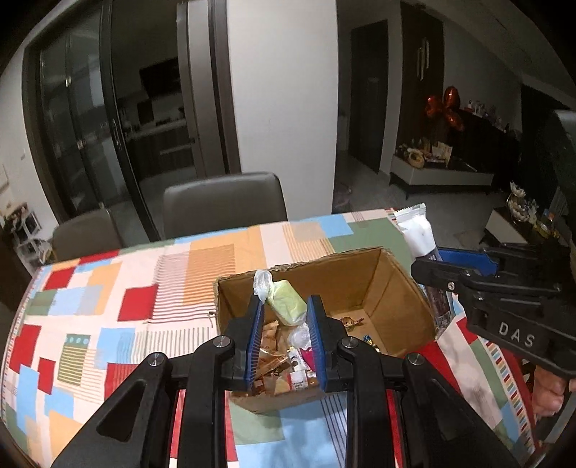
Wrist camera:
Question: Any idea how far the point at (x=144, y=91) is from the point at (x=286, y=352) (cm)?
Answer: approximately 381.0 cm

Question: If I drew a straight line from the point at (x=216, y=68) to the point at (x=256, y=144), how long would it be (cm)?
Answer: approximately 51.3 cm

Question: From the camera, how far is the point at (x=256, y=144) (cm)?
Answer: approximately 116.8 cm

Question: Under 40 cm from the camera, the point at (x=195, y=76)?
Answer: nope

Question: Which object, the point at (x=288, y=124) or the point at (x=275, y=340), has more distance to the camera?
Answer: the point at (x=288, y=124)

